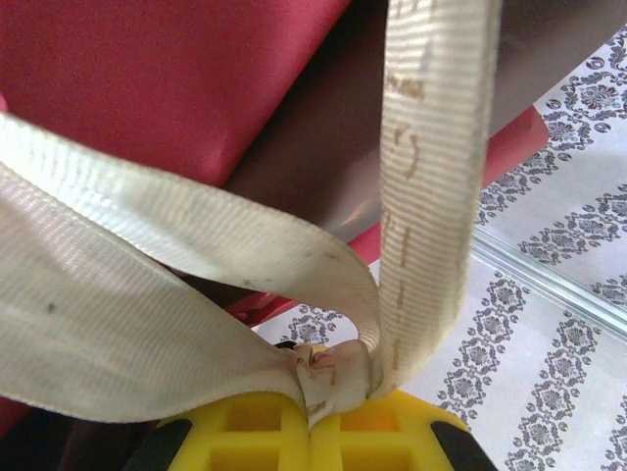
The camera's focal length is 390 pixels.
### Now find how far pixel column 60, row 233 is from pixel column 358, row 179. Give it in centimetres.
Roughly 5.6 cm.

### What's the camera's distance to pixel column 138, row 247? Give it in centimetres.
That's 6.7 cm.

### distance camera pixel column 277, row 406
Give it in centimetres.
7.1 cm or so.

### How far is pixel column 205, row 24 from me, looking through this camera? Give it in centimetres.
The camera is 6.0 cm from pixel column 205, row 24.

